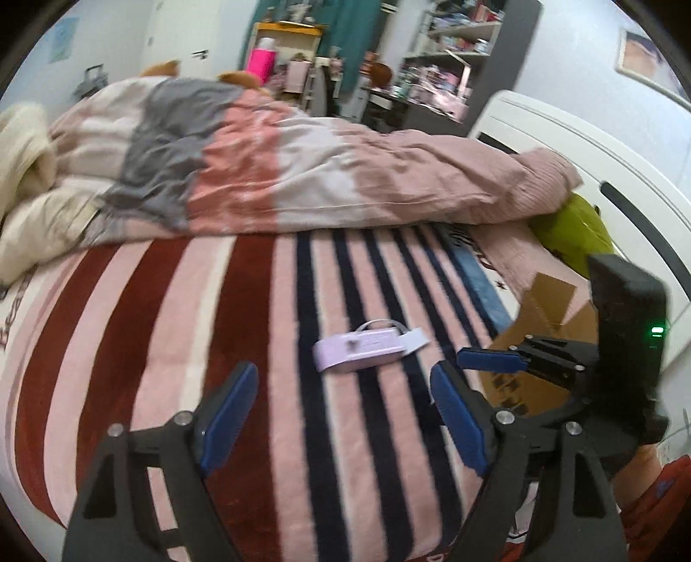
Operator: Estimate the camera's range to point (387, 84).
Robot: About 1700 millimetres from the camera.
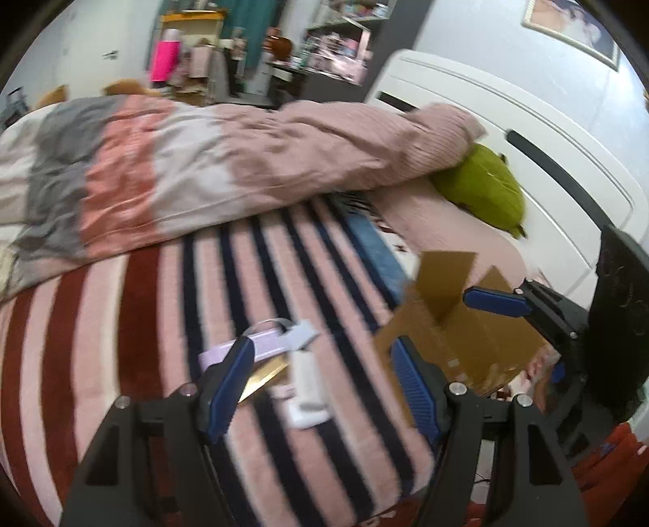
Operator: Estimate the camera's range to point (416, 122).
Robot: About 535 millimetres from the camera.
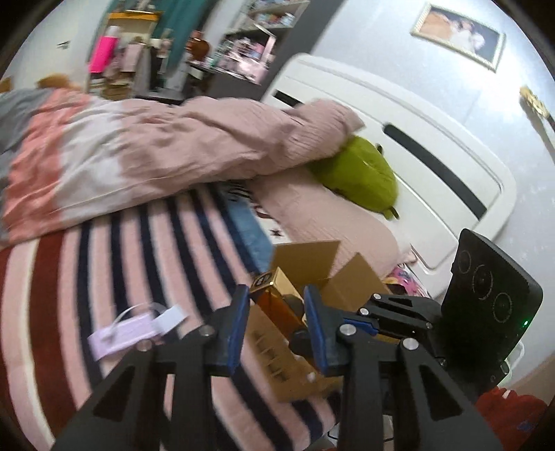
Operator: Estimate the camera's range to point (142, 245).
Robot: About 350 millimetres from the camera.
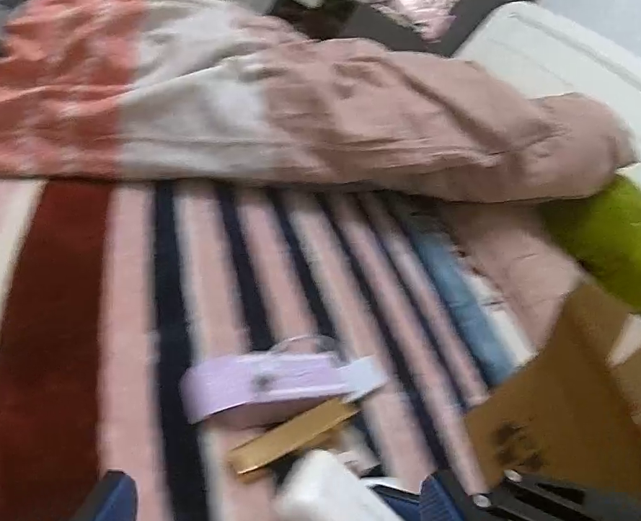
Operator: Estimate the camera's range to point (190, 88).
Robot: About 411 millimetres from the camera.
